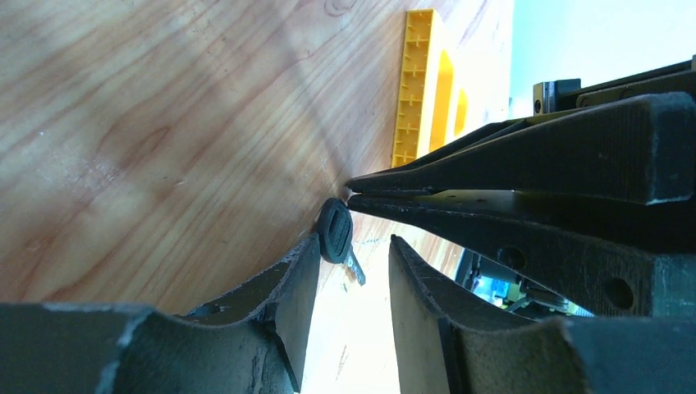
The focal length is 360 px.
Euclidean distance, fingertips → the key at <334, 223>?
Roughly 1.4 centimetres.

